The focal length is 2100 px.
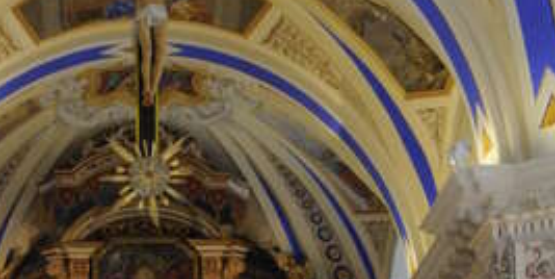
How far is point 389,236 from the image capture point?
84.7ft

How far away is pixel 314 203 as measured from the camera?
27.0 meters

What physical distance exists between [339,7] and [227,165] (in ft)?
24.0

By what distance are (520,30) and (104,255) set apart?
1390 centimetres

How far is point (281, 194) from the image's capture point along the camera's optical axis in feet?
89.1

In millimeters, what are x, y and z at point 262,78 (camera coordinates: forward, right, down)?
(22499, -155, -655)

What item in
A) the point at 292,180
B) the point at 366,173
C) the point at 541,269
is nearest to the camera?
the point at 541,269

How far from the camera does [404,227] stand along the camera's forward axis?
71.3 ft

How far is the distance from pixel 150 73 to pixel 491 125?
12.6ft

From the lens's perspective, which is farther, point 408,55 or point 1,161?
point 1,161

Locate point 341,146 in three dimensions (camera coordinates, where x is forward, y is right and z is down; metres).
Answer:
(22.88, 0.70, 0.08)

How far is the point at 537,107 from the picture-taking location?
53.2ft

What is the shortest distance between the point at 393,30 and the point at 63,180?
8.28 metres

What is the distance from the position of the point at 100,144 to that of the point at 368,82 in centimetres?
694

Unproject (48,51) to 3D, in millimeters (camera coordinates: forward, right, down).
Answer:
(22034, -2402, -929)

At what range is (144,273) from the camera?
1159 inches

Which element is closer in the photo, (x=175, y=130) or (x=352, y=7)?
(x=352, y=7)

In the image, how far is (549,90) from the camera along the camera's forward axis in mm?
16048

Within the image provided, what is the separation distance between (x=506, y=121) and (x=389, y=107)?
435cm

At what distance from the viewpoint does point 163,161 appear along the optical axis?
71.3 feet

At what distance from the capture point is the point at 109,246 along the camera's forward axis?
96.1 ft

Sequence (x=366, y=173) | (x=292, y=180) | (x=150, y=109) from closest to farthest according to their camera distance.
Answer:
(x=150, y=109)
(x=366, y=173)
(x=292, y=180)

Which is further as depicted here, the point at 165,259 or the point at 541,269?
the point at 165,259
